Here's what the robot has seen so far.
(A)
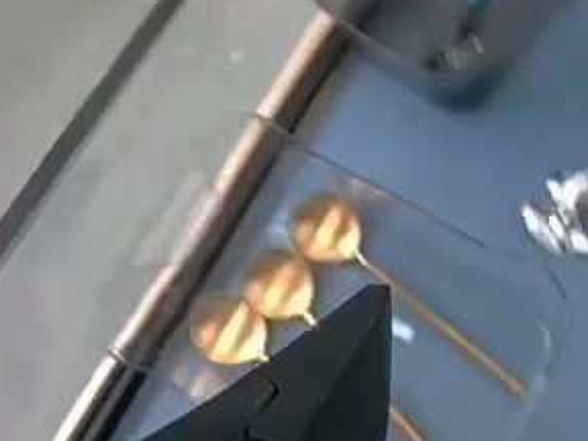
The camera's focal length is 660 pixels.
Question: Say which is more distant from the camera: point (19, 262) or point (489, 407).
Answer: Point (19, 262)

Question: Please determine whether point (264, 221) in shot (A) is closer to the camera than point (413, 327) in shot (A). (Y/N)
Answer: N

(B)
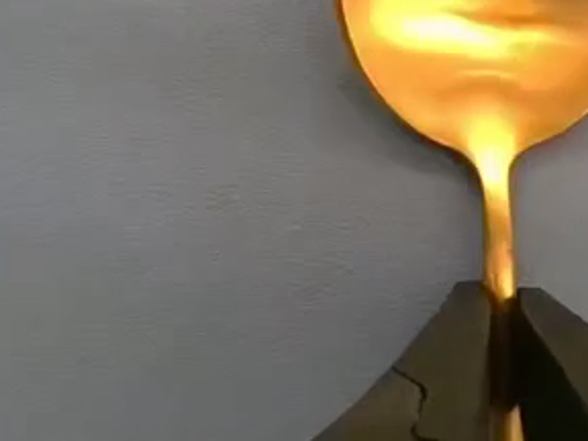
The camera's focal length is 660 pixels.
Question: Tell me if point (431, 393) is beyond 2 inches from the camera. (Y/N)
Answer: Y

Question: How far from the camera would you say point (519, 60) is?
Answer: 3.6 inches

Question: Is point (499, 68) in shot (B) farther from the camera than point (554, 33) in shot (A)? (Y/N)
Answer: N

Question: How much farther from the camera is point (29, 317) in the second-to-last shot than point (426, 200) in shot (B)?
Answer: 63.3 inches

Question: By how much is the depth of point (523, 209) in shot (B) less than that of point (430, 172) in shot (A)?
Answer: 15.2 inches

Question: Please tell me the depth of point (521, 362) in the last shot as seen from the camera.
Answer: 3.3 inches

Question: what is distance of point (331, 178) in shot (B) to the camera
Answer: 3.9 inches

